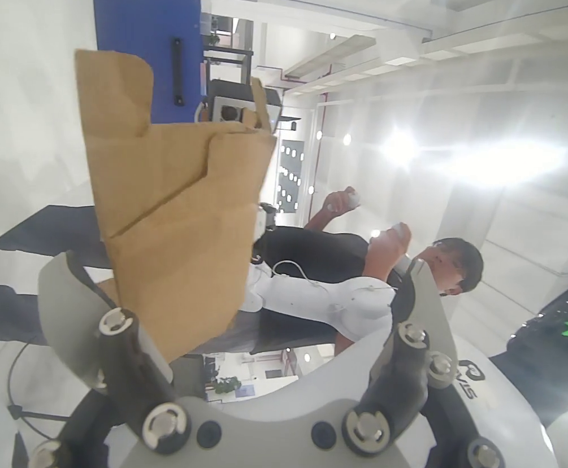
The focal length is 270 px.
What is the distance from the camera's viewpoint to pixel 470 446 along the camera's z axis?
60mm

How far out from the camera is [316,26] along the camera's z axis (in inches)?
203.76

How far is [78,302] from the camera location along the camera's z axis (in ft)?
0.271

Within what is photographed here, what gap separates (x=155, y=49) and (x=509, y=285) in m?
5.330

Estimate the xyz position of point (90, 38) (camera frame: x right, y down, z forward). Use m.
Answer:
(-0.342, -0.348, 0.451)

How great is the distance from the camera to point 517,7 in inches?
147.53

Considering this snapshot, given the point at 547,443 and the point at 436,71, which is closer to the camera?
the point at 547,443

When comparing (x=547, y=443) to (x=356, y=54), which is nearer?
(x=547, y=443)

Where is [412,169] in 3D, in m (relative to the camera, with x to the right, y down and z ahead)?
(2.545, -1.281, 5.499)

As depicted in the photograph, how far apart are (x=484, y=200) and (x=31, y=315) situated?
5.527m

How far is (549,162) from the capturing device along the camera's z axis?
149.64 inches

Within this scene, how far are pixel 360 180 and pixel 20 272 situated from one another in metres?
6.348

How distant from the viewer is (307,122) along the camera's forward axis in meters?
7.693

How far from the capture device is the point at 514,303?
4.003m

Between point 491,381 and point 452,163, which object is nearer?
point 491,381

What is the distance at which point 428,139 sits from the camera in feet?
17.314

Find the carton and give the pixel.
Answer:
(179, 204)

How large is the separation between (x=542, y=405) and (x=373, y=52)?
6.802 m
